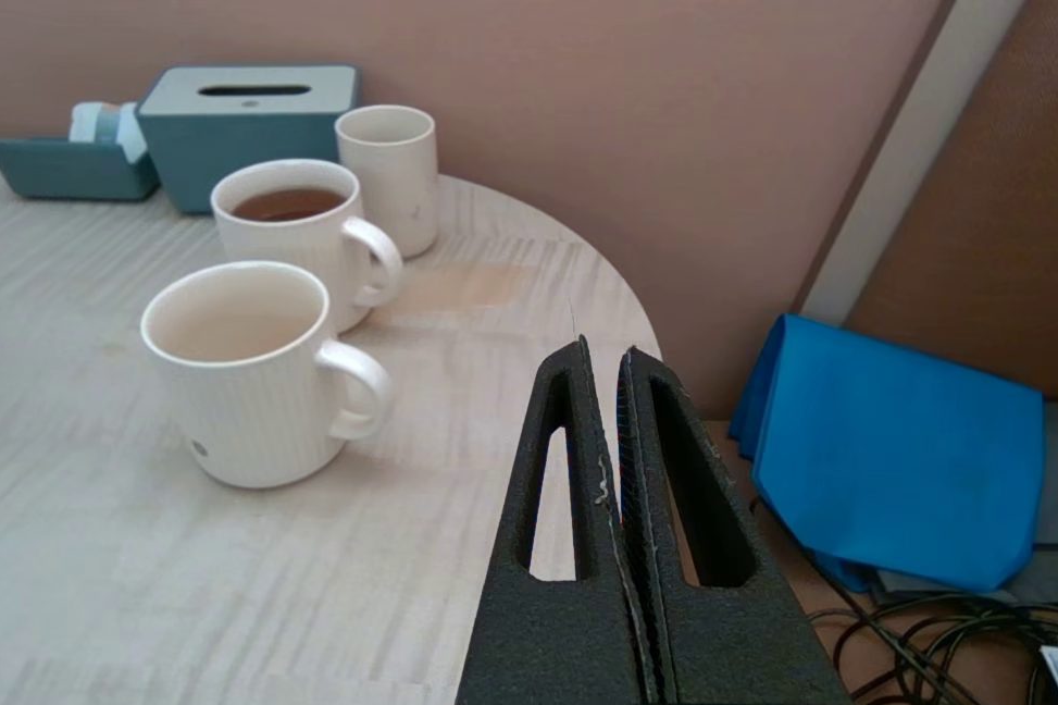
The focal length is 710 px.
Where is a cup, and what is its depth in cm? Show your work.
Position in the image: (251, 376)
Endpoints: (177, 424), (331, 317)
Size in the image = sqrt((331 - 177)^2 + (424 - 317)^2) = 188 px
Real size ≈ 9.1 cm
Distance = focal length * real size / size in the image = 710 * 9.1 / 188 = 34.4 cm
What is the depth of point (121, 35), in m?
0.60
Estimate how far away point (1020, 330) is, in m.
0.72
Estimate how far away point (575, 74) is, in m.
0.64
